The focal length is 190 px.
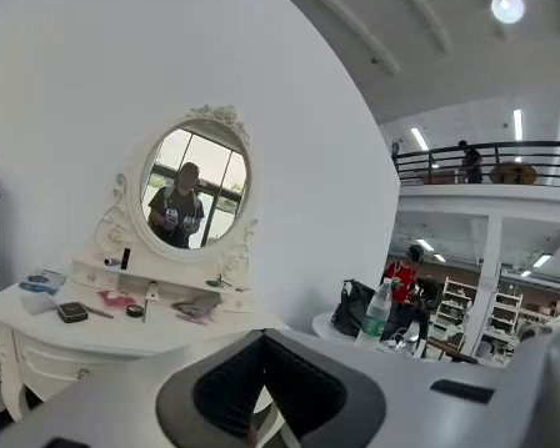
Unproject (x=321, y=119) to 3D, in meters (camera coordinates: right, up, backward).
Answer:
(0.266, 0.656, -1.111)

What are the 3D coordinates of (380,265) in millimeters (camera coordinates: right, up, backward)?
(951, -372, -1656)

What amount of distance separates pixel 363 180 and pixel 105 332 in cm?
161.5

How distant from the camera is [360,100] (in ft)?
4.534

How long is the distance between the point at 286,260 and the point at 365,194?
2.832 ft

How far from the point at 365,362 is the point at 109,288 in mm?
734

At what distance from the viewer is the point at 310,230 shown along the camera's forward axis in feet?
3.586

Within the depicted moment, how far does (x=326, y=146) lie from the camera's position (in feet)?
3.739

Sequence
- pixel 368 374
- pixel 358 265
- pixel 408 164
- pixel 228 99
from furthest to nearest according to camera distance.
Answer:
1. pixel 408 164
2. pixel 358 265
3. pixel 228 99
4. pixel 368 374

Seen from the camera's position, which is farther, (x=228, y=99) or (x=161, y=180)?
(x=228, y=99)

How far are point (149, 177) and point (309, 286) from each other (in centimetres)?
102.5

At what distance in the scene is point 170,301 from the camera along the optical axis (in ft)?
1.935

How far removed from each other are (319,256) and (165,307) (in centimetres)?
89.1

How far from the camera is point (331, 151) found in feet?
3.835

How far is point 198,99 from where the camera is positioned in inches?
27.48

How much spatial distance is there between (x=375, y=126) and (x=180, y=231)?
67.94 inches

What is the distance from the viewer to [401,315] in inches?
33.09

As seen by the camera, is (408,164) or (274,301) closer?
(274,301)

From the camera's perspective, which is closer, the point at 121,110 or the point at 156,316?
the point at 156,316

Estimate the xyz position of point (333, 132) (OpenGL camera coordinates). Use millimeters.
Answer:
(348, 595, -1171)

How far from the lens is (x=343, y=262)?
1304mm

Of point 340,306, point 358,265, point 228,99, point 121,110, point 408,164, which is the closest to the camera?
point 121,110

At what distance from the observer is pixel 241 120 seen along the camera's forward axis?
2.677 ft
